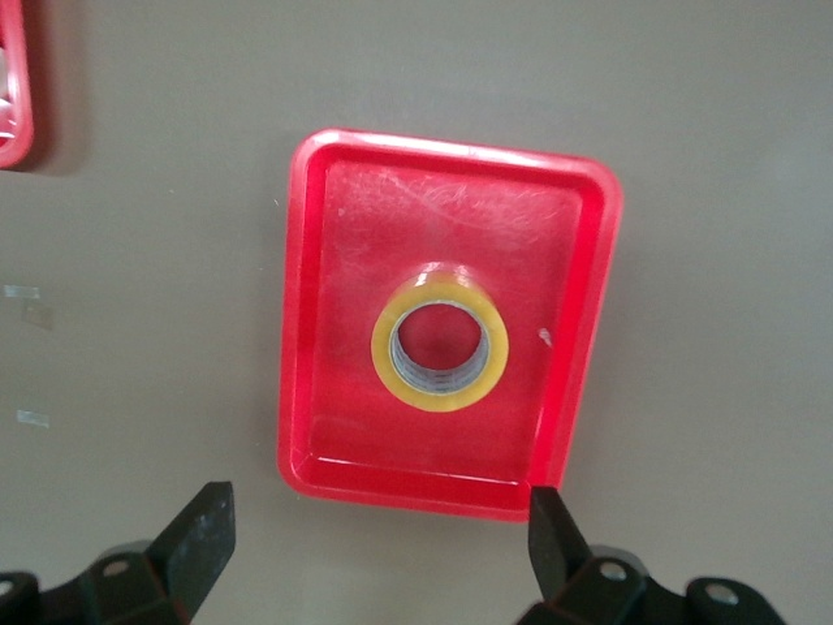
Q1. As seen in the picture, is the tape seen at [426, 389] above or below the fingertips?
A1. above

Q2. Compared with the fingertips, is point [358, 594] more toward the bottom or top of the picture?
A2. bottom

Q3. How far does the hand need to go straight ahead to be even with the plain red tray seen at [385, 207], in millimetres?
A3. 284 millimetres

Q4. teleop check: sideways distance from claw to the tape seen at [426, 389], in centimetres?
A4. right: 1.9 centimetres

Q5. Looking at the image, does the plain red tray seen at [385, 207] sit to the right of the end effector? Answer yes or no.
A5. no

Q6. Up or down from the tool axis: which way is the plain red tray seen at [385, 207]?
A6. up

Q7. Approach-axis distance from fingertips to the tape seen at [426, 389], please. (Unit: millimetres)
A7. 262 millimetres

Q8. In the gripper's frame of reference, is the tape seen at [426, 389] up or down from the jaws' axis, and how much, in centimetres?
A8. down: 3.5 centimetres

